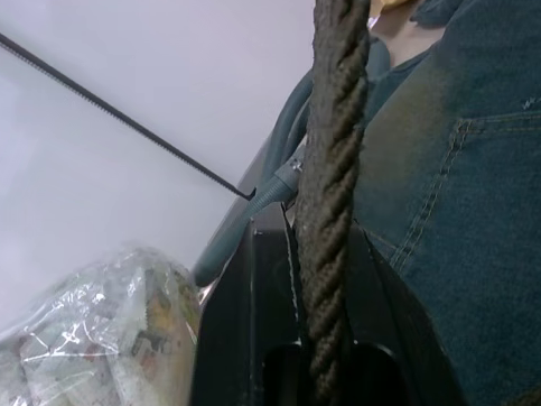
**How far from the camera would you say the dark brown braided belt seen at (334, 163) is? Tell me briefly.**
The camera sees the dark brown braided belt seen at (334, 163) at a depth of 6cm.

**How far from the camera would you say the point at (482, 288) is? Tell me briefly.**
The camera sees the point at (482, 288) at a depth of 17cm.

**How far from the camera would you say the point at (537, 212) is? Tell me briefly.**
The camera sees the point at (537, 212) at a depth of 17cm.

